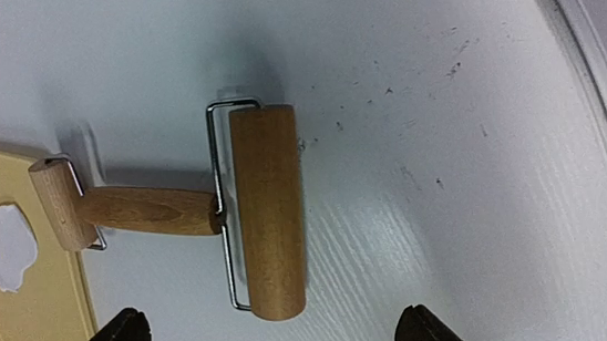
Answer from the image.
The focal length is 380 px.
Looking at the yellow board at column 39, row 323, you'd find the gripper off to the right in this shot.
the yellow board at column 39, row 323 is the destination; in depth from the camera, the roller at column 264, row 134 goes farther
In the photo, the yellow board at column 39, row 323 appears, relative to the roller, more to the left.
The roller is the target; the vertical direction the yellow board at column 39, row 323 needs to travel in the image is up.
